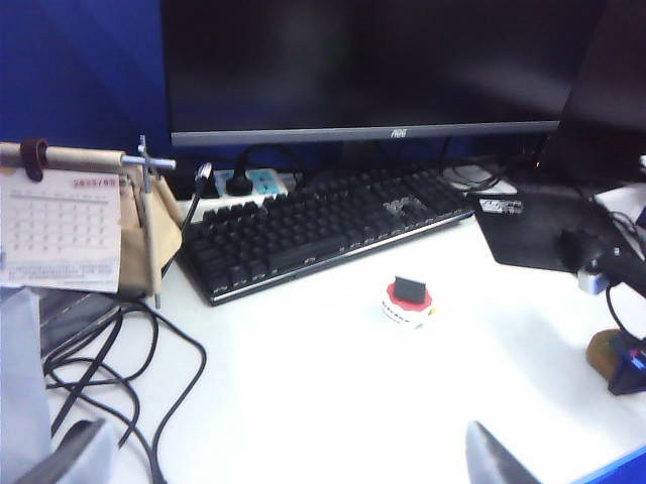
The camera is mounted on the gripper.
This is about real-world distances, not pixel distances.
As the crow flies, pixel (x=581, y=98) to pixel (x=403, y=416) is 61 centimeters.
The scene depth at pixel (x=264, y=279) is 54 centimeters.
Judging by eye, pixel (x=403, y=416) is 43 centimeters from the camera.
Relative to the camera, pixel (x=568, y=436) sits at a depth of 44 centimeters.
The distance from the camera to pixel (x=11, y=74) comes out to 55 centimeters.
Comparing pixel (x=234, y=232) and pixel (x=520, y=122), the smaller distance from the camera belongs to pixel (x=234, y=232).
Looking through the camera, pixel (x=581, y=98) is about 75 centimeters away.
